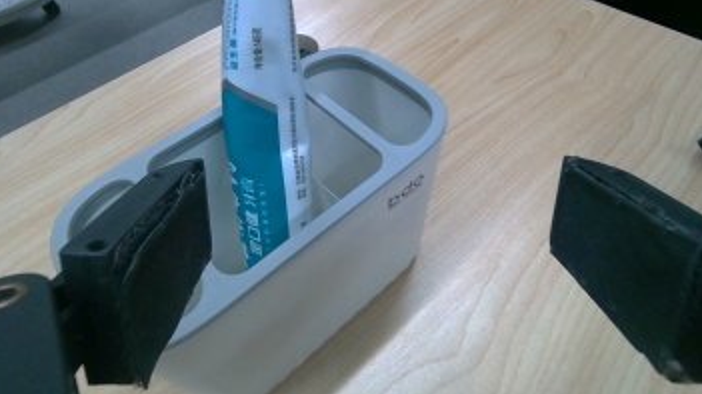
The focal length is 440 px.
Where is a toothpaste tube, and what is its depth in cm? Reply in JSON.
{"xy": [263, 95], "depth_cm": 16.3}
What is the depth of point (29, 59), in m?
1.430
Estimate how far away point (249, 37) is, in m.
0.157
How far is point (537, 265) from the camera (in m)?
0.250
